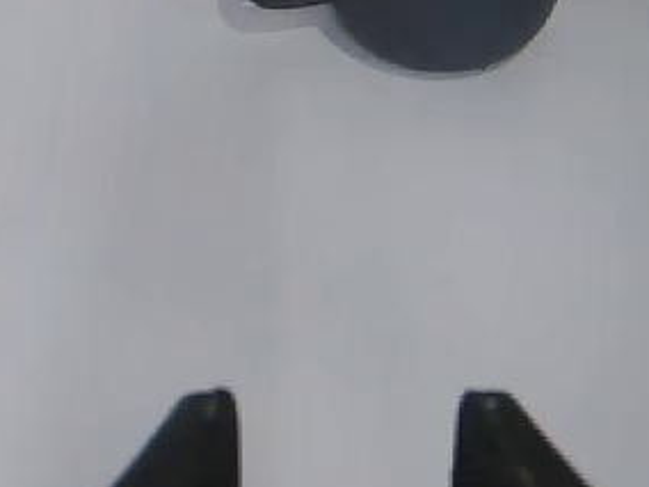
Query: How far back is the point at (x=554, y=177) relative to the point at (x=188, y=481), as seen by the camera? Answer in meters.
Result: ~0.285 m
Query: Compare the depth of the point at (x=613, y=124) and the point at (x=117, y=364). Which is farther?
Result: The point at (x=613, y=124)
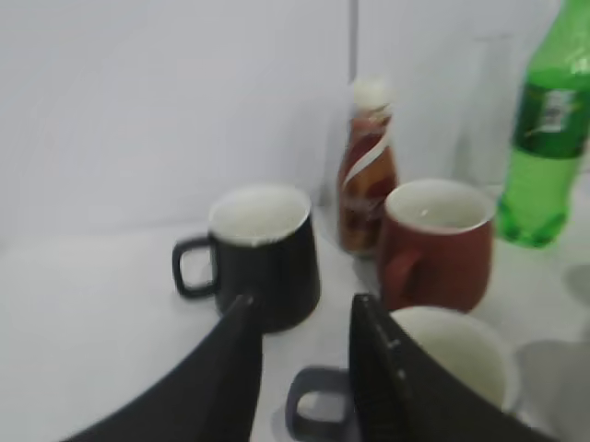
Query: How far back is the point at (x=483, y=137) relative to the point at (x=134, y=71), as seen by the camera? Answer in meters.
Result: ~0.080 m
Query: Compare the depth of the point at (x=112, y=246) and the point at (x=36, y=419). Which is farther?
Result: The point at (x=112, y=246)
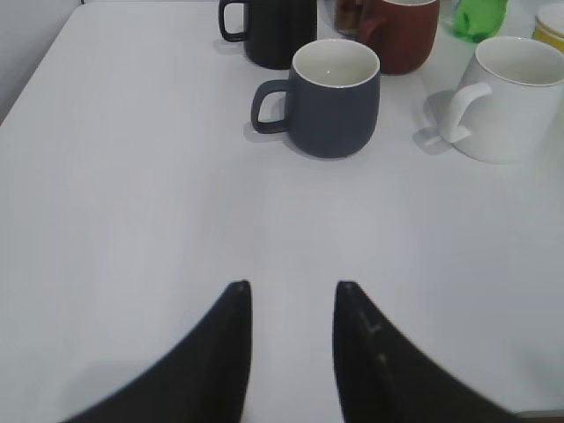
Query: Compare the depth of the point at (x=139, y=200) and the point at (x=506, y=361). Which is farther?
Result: The point at (x=139, y=200)
